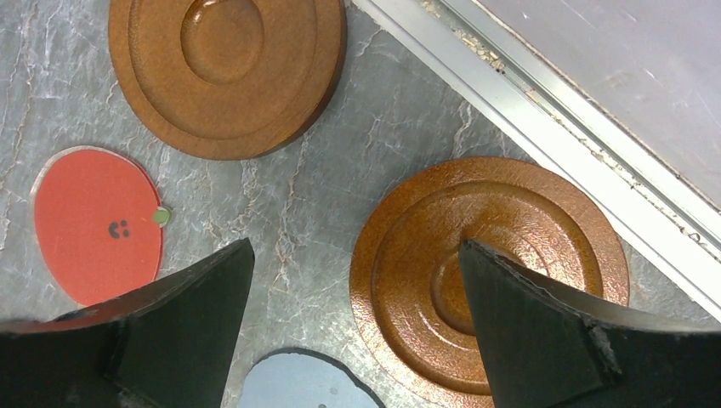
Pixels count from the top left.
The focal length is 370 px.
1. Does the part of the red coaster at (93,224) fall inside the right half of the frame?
no
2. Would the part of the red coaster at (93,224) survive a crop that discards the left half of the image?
no
